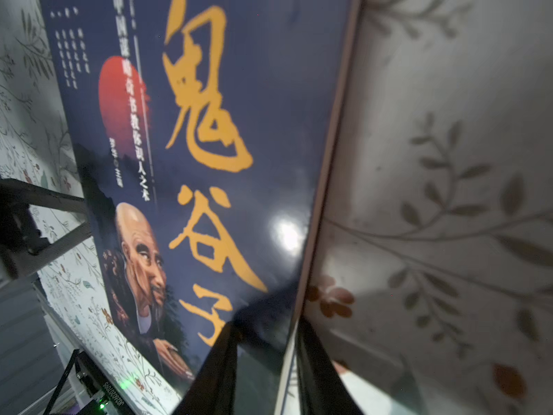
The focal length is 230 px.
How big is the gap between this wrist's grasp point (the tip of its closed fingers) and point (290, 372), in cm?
2.0

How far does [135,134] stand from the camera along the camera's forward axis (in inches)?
3.65

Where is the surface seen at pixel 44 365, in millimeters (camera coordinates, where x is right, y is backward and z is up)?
(-498, -488, -315)

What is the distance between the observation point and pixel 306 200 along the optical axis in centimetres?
6.5

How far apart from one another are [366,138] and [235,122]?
37mm

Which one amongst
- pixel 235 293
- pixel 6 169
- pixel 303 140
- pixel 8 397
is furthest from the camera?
pixel 8 397

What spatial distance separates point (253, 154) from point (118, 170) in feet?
0.260

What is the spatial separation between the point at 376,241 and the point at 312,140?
33 millimetres

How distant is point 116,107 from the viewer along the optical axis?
0.094 metres

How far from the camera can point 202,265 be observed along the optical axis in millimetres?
97

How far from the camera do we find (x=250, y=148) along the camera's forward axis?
0.221 feet

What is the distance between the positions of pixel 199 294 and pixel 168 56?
87 millimetres

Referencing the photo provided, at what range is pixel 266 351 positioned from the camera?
3.63 inches

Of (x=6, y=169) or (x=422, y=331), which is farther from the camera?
(x=6, y=169)

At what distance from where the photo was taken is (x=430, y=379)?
73 millimetres

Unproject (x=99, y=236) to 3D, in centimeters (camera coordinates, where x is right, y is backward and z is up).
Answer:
(-11.5, -14.7, -1.7)

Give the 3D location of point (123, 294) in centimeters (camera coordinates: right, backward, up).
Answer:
(-10.3, -15.4, -5.4)

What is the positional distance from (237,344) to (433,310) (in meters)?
0.075

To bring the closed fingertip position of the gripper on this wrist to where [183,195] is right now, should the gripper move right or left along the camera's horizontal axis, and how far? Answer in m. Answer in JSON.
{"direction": "left", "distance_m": 0.034}

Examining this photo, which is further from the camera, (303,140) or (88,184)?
(88,184)

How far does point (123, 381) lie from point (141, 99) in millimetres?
325

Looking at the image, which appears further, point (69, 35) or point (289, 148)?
point (69, 35)

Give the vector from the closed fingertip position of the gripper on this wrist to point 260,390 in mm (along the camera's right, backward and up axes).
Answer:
(-5, -6, -25)

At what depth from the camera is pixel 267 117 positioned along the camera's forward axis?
62 millimetres

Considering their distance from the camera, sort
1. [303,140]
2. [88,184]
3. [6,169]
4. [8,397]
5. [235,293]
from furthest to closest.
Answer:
[8,397], [6,169], [88,184], [235,293], [303,140]

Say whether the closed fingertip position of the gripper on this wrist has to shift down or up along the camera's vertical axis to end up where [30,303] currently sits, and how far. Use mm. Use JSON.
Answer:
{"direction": "down", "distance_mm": 127}

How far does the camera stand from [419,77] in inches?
2.06
